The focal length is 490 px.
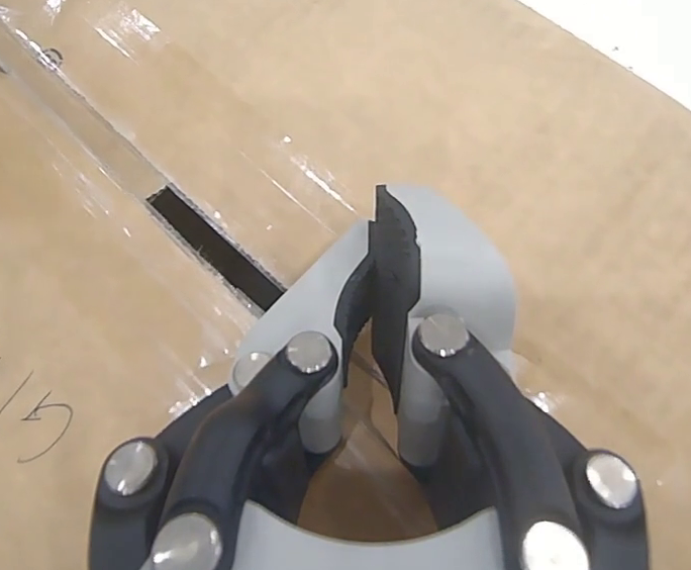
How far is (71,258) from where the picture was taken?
5.25 inches

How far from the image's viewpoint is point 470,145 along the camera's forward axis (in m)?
0.137

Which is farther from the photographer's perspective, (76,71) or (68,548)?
(76,71)

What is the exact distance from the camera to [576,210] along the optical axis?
12.6 cm

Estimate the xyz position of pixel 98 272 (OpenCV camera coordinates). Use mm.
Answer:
(-66, -3, 132)

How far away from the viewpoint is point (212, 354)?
0.131 metres

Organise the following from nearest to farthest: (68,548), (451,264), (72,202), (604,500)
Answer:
1. (604,500)
2. (451,264)
3. (68,548)
4. (72,202)

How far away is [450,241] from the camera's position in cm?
9.8

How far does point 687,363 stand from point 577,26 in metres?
0.311

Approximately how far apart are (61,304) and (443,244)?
0.328 ft

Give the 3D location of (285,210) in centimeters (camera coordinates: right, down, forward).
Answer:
(-1.8, -2.0, 13.6)

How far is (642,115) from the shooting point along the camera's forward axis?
0.429 ft

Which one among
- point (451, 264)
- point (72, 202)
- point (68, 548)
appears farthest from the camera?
point (72, 202)

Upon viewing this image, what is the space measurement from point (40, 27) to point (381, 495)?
6.94 inches

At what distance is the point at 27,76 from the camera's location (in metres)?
0.150

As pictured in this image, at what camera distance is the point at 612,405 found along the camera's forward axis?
0.373 feet

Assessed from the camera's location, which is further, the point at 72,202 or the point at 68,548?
the point at 72,202

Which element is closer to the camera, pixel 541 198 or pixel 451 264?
pixel 451 264

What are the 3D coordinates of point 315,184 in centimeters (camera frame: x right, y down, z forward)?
(-1.0, -2.8, 13.7)

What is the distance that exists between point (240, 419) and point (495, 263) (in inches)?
2.16

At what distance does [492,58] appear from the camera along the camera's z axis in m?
0.143

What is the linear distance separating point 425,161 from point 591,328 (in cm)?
6.4

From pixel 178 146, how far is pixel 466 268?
94 millimetres
